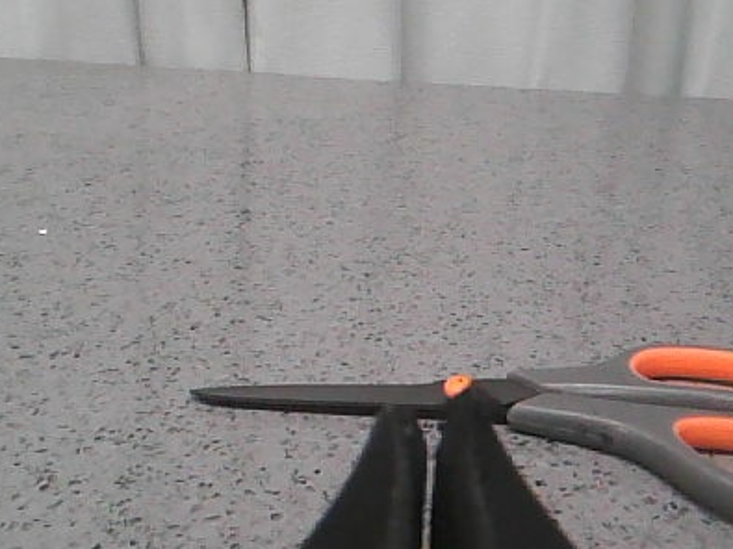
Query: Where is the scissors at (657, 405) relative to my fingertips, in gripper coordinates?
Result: Right by 2.8 in, down by 3.2 in, forward by 5.7 in
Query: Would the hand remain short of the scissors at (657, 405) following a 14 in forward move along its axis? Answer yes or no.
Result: No
